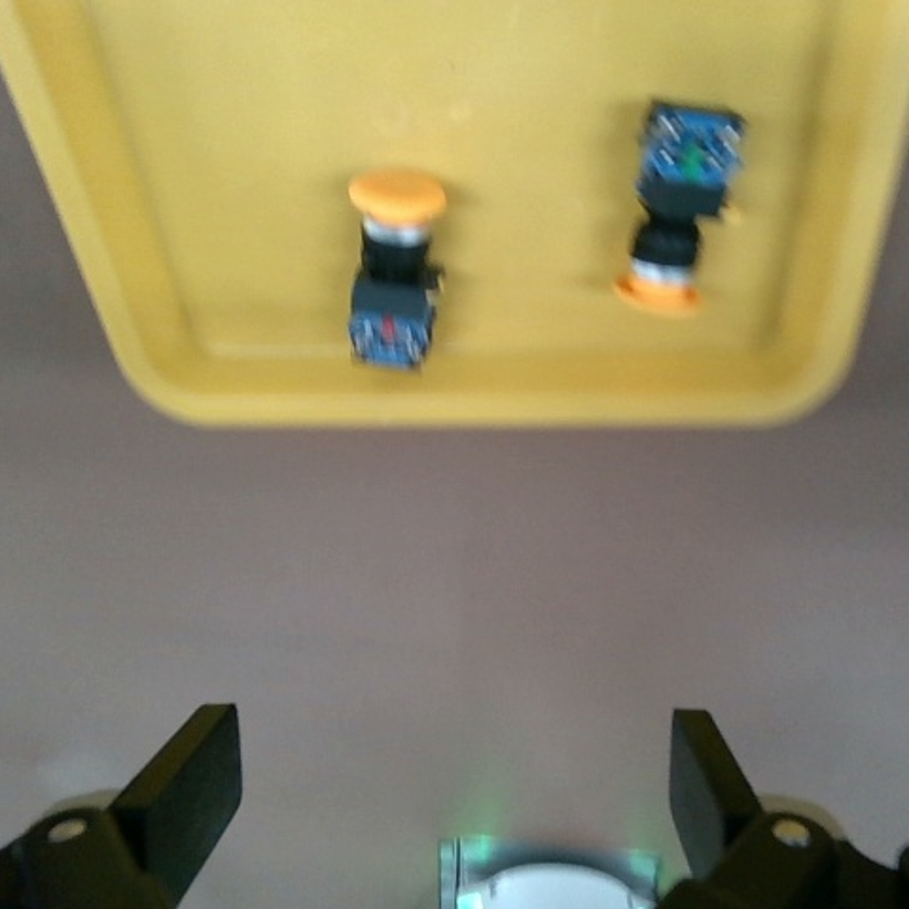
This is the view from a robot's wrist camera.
Question: With depth held fixed, what translation aligns the gripper with the yellow tray seen at (201, 131) in inches?
Answer: left by 4.7, then up by 7.1

Question: From the fingertips, how far forward (along the gripper axis) is the yellow tray seen at (201, 131) in inches?
Answer: 6.5

